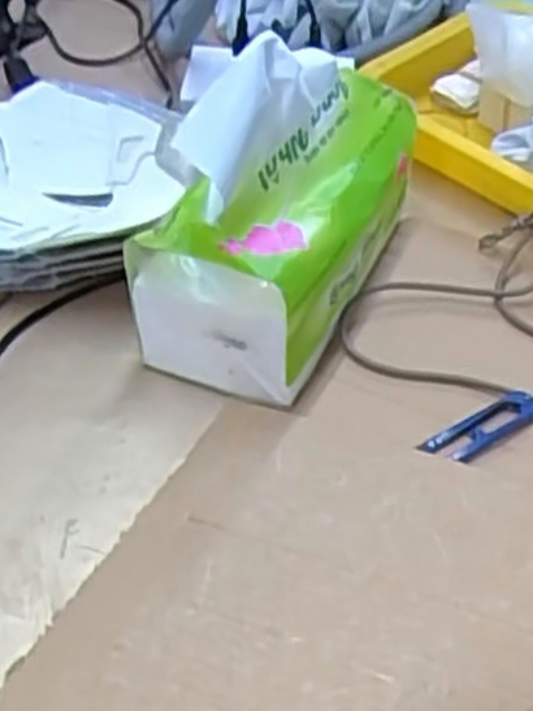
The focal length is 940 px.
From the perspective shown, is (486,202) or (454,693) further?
(486,202)

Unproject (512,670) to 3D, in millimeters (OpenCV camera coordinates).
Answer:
(110, 141, 401)

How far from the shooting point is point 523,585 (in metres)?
0.428

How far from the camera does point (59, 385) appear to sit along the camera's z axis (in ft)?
1.756

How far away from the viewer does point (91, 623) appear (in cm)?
42.6

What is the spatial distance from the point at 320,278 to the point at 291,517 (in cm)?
12.3

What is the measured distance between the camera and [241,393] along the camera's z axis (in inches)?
20.57

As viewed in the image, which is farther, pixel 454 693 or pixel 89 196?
pixel 89 196

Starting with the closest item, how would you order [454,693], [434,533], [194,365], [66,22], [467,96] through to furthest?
[454,693]
[434,533]
[194,365]
[467,96]
[66,22]

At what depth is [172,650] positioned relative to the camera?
0.410m

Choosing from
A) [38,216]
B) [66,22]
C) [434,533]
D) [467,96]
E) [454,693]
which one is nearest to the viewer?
[454,693]

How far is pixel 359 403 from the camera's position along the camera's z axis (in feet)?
1.704

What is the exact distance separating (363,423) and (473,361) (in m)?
0.084

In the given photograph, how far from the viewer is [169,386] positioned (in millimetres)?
536

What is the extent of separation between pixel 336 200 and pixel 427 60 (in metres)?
0.267

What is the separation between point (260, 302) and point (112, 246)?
12.0 centimetres

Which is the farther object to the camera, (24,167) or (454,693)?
(24,167)

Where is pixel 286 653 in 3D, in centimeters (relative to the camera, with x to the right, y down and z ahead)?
(0.9, 13.2, 40.7)

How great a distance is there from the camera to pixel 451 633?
41.2 centimetres

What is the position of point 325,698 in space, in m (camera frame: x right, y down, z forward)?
(0.025, 0.148, 0.392)

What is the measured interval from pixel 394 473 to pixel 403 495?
0.052 ft

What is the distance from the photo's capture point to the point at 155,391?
53.5 centimetres

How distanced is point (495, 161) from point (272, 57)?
215 millimetres
